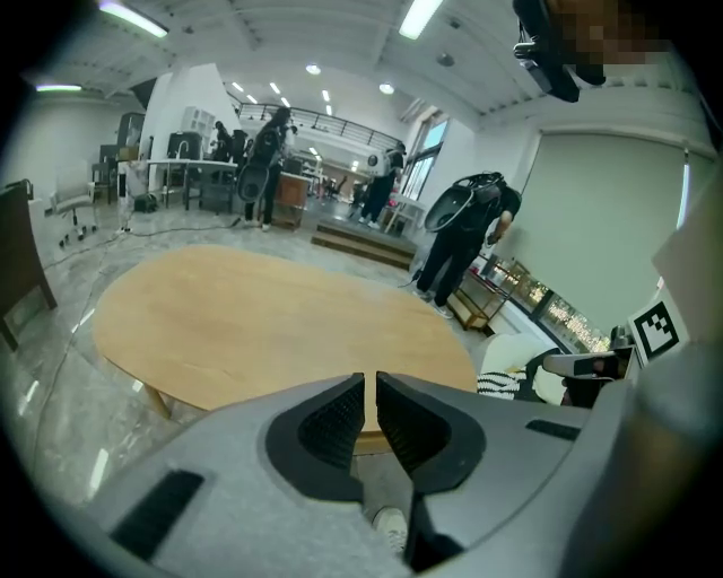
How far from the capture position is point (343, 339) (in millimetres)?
344

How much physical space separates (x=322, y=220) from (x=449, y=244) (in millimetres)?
1879

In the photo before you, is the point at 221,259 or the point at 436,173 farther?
the point at 436,173

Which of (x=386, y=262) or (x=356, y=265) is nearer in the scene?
(x=356, y=265)

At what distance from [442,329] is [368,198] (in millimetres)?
2865

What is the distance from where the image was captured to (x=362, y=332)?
1.247 ft

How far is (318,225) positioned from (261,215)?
2.760 feet

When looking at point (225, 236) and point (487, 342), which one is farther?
point (225, 236)

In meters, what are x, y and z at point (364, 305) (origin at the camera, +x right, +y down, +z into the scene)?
(-0.009, 0.044, 0.479)

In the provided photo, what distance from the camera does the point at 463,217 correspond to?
3.709 ft

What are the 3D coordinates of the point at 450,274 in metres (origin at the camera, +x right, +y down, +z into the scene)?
(0.688, -0.123, 1.343)

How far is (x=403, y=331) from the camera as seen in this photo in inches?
17.22

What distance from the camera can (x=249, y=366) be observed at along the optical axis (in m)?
0.221

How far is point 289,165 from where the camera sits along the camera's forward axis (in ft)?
8.512

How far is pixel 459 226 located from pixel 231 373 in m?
1.454

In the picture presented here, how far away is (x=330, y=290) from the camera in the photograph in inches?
19.02

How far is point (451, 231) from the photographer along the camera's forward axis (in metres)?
1.249

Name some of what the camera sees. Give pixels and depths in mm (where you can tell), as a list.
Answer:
- coffee table [260,323]: 299 mm
- small wooden strip [371,439]
